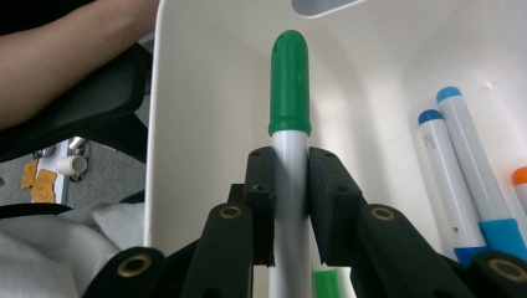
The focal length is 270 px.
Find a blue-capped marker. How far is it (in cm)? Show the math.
Pixel: (499, 226)
Edges: (466, 182), (491, 171)
Span in the image = √((491 - 466)² + (182 - 171)²) = 27 px
Real span ≈ 1.5 cm
Depth = focal length · real span / span in the image = 270 · 1.5 / 27 = 15.0 cm
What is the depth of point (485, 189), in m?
0.159
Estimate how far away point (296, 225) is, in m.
0.091
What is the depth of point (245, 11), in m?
0.139
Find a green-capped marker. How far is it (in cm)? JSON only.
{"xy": [293, 106], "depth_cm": 10.0}
